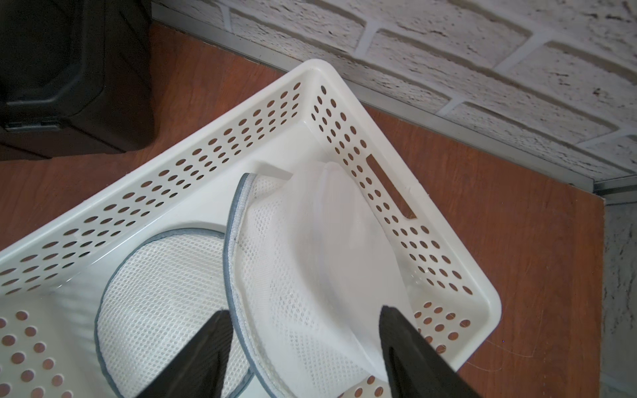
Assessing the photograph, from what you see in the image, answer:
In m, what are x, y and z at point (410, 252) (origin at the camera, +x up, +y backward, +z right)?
(-0.057, -0.239, 0.111)

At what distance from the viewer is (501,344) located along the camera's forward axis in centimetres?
26.2

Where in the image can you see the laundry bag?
(309, 262)

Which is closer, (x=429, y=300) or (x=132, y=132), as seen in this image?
(x=132, y=132)

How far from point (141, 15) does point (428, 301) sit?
41.8 cm

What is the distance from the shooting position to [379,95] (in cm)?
31.1

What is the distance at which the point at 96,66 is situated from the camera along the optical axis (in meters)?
0.151

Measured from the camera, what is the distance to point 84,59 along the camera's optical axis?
5.64 inches

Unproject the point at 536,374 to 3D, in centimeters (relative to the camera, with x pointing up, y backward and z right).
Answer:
(-19.6, -26.2, 26.9)

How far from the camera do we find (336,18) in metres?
0.239

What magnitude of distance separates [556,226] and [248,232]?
1.306 ft

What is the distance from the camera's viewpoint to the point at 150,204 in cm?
20.4

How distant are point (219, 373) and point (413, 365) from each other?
69 millimetres

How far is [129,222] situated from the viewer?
20.5cm

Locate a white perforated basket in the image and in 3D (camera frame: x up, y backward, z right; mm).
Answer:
(221, 152), at (38, -210, -81)

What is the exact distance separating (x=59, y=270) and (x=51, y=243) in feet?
0.161

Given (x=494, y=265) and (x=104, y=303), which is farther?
(x=494, y=265)

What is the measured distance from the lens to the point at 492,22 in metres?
0.195

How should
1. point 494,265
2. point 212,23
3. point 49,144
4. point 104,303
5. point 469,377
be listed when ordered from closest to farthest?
point 49,144, point 104,303, point 469,377, point 494,265, point 212,23
